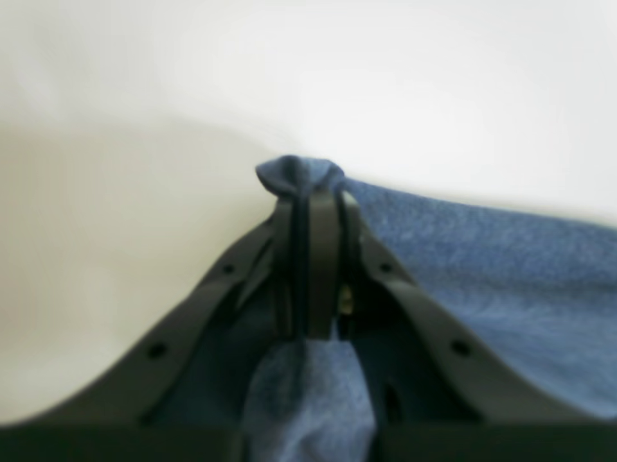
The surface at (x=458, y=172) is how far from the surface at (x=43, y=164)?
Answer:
159mm
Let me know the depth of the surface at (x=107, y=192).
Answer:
125mm
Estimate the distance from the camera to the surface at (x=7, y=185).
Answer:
120mm
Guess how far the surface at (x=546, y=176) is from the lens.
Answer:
158mm
